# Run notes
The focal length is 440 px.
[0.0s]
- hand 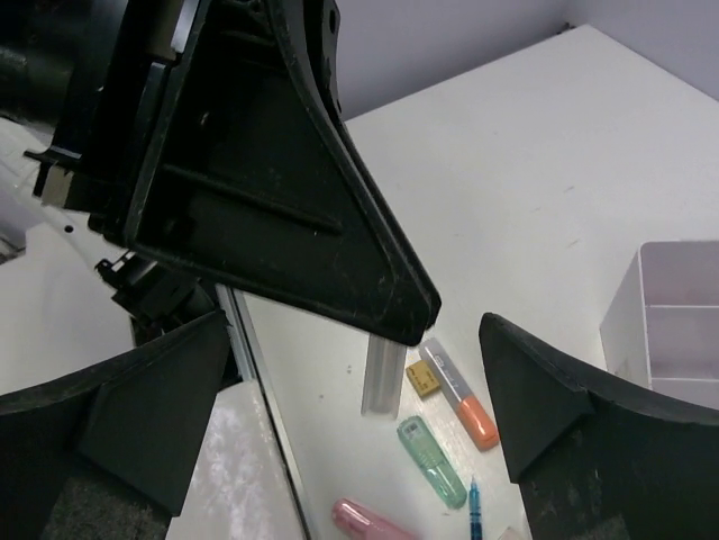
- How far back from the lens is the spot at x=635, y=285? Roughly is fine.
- 35 centimetres
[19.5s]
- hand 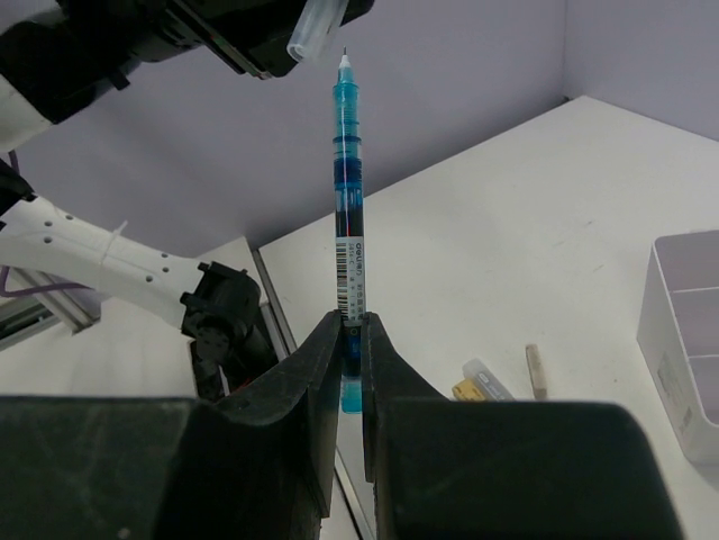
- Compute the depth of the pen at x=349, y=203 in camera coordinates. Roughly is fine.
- 15 centimetres
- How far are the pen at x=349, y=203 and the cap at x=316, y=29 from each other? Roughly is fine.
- 7 centimetres
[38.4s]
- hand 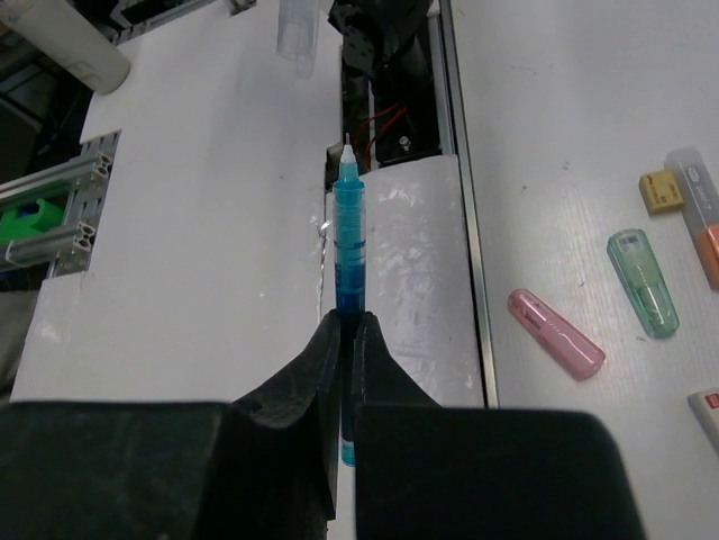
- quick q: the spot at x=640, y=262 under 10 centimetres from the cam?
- no
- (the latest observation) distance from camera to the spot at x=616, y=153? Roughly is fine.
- 38 centimetres
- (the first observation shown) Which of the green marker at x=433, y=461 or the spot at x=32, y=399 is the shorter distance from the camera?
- the spot at x=32, y=399
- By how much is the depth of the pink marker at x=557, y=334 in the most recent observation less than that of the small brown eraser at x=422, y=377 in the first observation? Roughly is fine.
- 10 centimetres
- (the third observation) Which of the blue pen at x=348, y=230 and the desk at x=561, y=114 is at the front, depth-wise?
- the blue pen
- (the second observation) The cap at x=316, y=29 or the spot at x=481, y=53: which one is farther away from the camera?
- the spot at x=481, y=53
